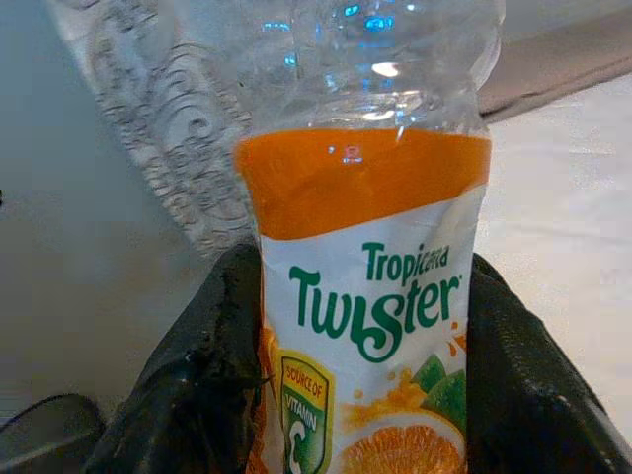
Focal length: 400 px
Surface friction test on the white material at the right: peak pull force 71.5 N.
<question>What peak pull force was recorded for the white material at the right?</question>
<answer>71.5 N</answer>
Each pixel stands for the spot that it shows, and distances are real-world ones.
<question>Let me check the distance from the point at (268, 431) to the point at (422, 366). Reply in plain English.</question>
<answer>Straight-line distance, the point at (268, 431) to the point at (422, 366): 3.0 cm.</answer>
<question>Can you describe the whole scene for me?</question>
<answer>A clear plastic bottle with an orange and white Tropicana Twister label is held upright between two dark gripper fingers. Behind it are a piece of whitish, lace-like patterned material on the left and a plain white surface on the right. The area at the far left is a dull grey-blue.</answer>
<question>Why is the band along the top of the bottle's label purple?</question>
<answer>The band along the top of the label is orange, not purple.</answer>
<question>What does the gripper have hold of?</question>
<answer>A clear plastic drink bottle</answer>
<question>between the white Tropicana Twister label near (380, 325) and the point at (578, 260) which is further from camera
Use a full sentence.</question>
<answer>Of the white Tropicana Twister label near (380, 325) and the point at (578, 260), the one sitting further away is the point at (578, 260).</answer>
